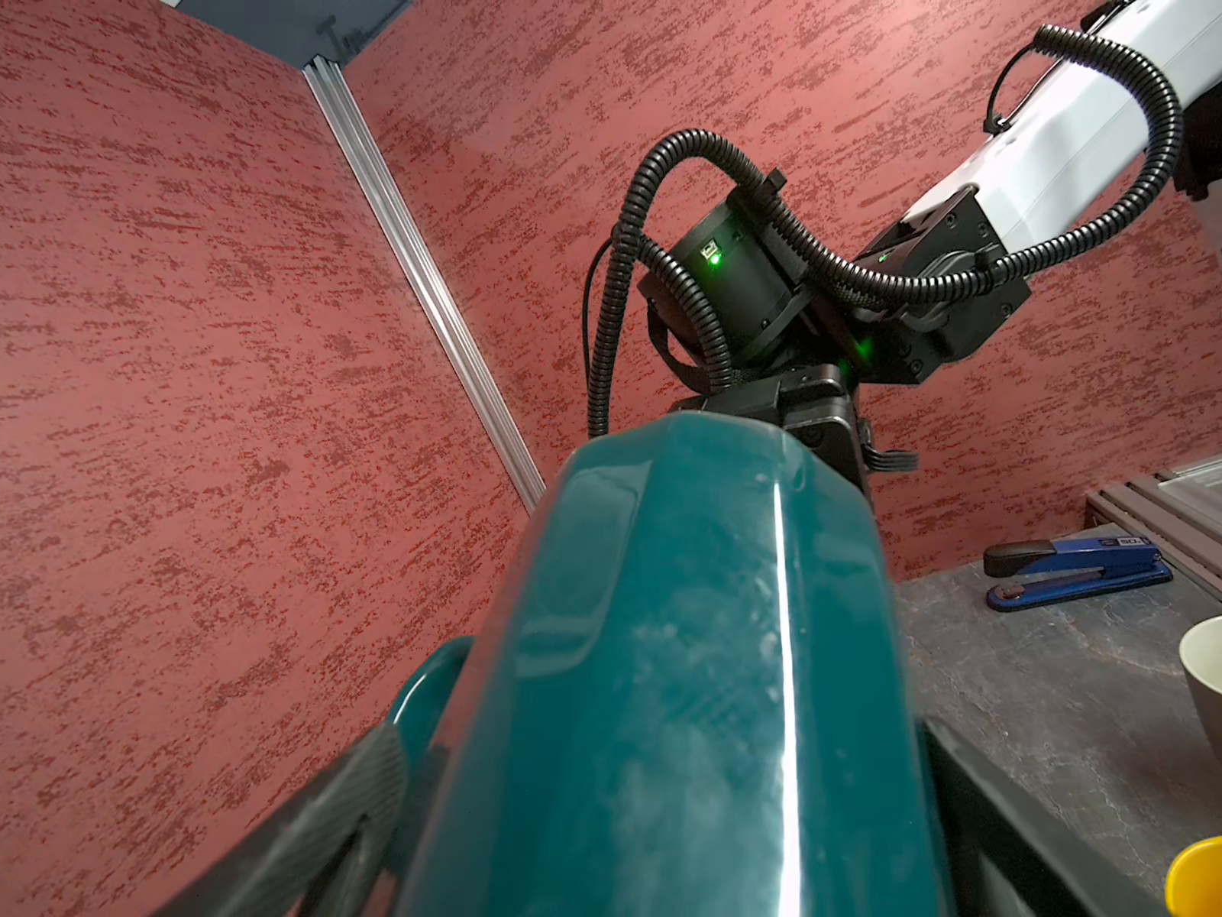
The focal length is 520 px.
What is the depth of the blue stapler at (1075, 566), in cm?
50.2
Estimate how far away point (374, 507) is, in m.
0.58
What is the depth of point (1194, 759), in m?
0.36
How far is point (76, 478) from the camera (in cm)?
35.9
